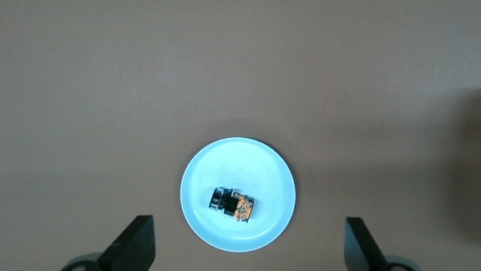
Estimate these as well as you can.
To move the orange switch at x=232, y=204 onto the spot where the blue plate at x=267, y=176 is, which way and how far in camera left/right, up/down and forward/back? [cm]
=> 5.5 centimeters right, 4.0 centimeters up, 2.3 centimeters forward
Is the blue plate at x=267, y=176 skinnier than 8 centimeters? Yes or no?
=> no
